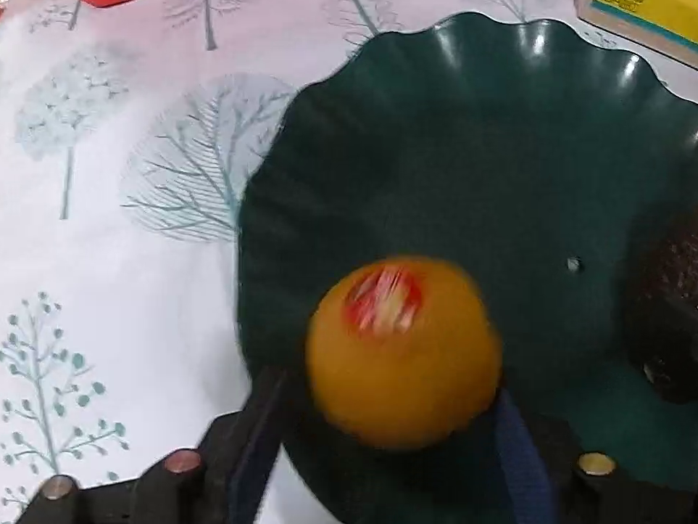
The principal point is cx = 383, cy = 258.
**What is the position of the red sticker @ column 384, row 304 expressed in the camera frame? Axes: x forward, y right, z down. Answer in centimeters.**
(10.1, 0.0, 0.9)

